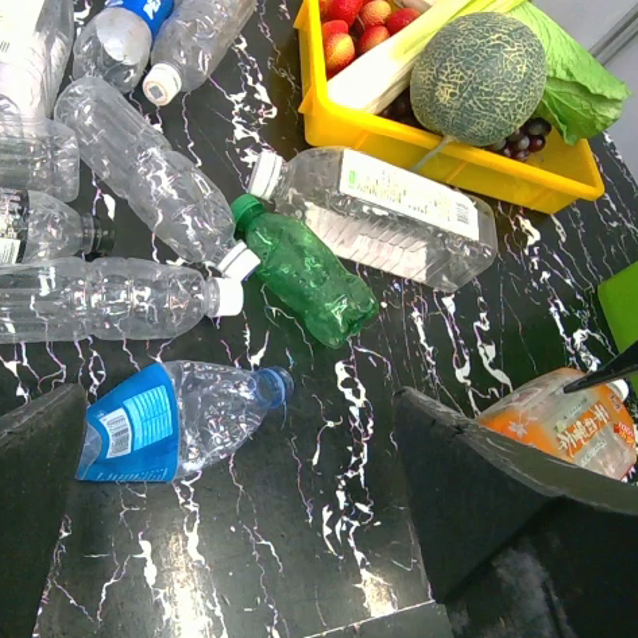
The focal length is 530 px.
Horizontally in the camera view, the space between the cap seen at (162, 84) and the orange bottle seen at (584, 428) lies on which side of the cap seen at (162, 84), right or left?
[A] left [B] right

B

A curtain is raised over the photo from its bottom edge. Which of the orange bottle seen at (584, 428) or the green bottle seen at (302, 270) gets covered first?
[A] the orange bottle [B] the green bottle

A

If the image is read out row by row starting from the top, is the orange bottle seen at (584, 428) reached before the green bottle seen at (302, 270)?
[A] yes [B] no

B

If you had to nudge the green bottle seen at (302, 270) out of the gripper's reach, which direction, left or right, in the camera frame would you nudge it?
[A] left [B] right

B

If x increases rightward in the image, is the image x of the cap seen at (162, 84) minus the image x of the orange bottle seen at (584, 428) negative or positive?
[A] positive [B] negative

B

